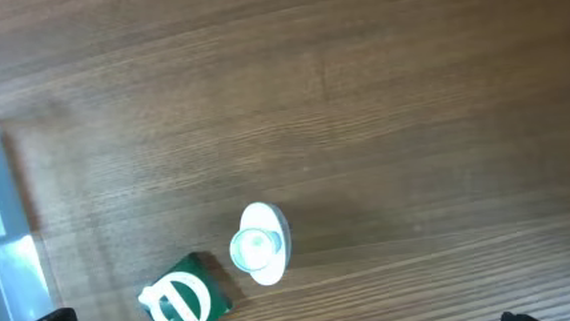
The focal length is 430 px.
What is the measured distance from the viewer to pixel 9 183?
0.437 m

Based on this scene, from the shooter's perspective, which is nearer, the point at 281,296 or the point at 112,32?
the point at 281,296

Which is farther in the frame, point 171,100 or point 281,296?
point 171,100

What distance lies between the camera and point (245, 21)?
1.436ft

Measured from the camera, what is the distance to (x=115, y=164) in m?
0.432

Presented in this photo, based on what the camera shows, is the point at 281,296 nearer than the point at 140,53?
Yes

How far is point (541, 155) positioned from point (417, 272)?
162 millimetres

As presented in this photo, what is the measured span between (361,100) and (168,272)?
0.242 m

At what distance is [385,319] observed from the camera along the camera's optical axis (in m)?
0.395

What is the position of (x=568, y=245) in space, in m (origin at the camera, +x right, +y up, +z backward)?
(0.263, -0.079, -0.388)

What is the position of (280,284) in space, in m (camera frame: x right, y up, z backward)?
(-0.004, -0.117, -0.406)

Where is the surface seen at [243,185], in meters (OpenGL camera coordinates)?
(-0.040, -0.025, -0.419)

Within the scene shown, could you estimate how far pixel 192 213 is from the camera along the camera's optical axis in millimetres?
421

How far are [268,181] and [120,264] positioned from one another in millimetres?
165

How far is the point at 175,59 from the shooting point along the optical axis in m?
0.439

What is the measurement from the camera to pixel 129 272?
16.52 inches

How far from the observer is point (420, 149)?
40.9 cm

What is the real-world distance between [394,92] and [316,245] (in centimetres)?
16.6

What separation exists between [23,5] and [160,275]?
313mm

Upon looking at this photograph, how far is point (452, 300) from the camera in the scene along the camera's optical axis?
391 mm

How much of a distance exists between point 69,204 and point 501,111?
0.430 metres
